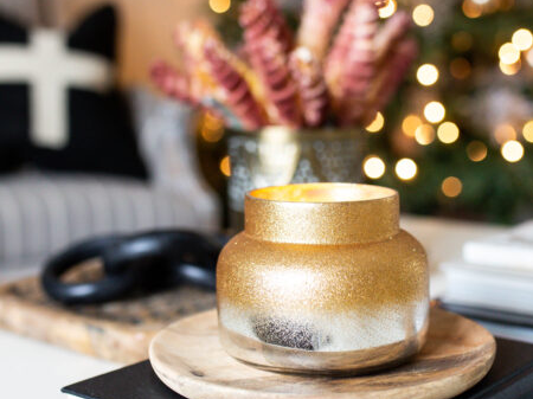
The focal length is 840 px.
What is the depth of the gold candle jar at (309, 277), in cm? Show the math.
Opposite edges: (216, 277), (429, 277)
Real size ≈ 9.9 cm
Size in the image = 429 − 216 = 213 px
Depth = focal length × real size ÷ size in the image = 840 × 9.9 ÷ 213 = 39.0 cm
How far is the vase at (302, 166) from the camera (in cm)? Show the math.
Opposite edges: (227, 179), (363, 179)
Real size ≈ 12.7 cm
Size in the image = 363 − 227 = 136 px
Depth = focal length × real size ÷ size in the image = 840 × 12.7 ÷ 136 = 78.4 cm
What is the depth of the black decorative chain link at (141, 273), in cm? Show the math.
Opposite edges: (40, 277), (219, 255)
Real size ≈ 14.7 cm
Size in the image = √((219 − 40)² + (277 − 255)²) = 180 px
Depth = focal length × real size ÷ size in the image = 840 × 14.7 ÷ 180 = 68.6 cm
